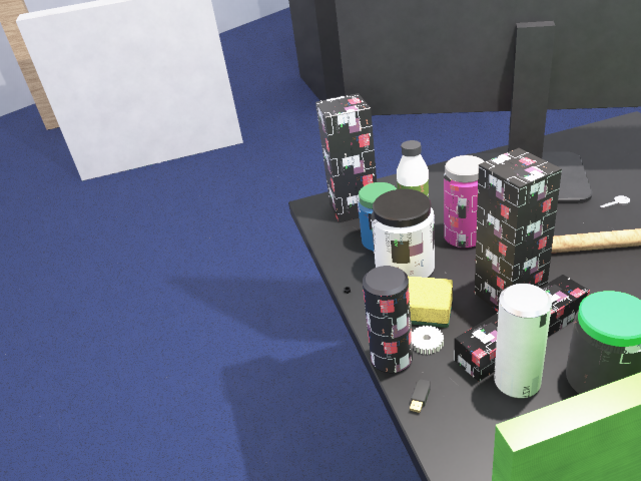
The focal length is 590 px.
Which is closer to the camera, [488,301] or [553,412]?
[553,412]

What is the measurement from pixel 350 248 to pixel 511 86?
0.376 m

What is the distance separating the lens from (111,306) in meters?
1.931

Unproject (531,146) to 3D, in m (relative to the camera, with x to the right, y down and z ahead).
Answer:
(0.358, -0.159, 0.984)

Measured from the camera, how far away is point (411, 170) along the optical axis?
90.1 cm

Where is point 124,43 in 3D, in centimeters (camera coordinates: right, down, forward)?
(-80.2, -80.7, 244.1)

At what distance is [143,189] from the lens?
8.396 feet

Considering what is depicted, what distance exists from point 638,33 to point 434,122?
1.889m

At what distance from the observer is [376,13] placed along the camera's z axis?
0.932m

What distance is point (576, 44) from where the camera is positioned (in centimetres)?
90.0

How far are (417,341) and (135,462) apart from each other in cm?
97.0

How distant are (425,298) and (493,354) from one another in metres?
0.127

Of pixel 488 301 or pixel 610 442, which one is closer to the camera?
pixel 610 442

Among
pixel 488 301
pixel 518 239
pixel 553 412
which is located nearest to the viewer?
pixel 553 412

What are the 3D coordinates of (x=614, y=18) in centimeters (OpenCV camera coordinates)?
(44.2, -33.3, 86.7)

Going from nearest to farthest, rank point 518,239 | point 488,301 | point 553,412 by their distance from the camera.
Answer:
point 553,412 < point 518,239 < point 488,301

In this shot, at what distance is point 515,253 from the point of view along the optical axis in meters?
0.707

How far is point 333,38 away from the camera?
2814 millimetres

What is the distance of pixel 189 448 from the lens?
143.9cm

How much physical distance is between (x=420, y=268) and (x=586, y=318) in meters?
0.269

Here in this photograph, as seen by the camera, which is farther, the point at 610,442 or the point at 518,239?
the point at 518,239

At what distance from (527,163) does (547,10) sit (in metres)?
0.334

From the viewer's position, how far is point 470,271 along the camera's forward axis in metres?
0.865
